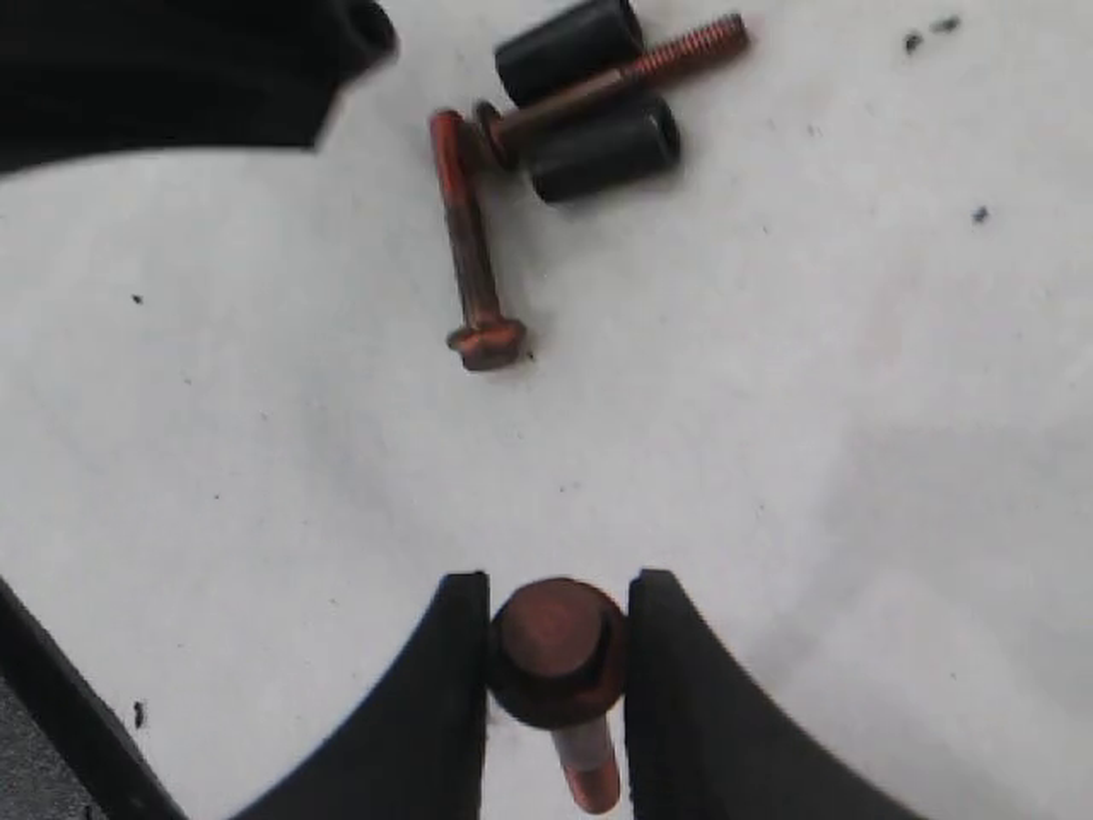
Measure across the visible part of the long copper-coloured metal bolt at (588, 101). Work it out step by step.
True size ~ 6.5 cm
Edges: (485, 138), (746, 46)
Apparent size = sqrt((746 - 485)**2 + (138 - 46)**2) = 277 px
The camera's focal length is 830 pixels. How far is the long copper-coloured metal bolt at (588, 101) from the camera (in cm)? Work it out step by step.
Depth = focal length * true size / apparent size = 830 * 6.5 / 277 = 19.5 cm
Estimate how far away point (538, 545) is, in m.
0.208
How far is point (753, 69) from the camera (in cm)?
18.8
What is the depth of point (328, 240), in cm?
24.1
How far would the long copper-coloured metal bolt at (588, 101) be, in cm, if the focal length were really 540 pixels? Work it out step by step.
Depth = focal length * true size / apparent size = 540 * 6.5 / 277 = 12.7 cm
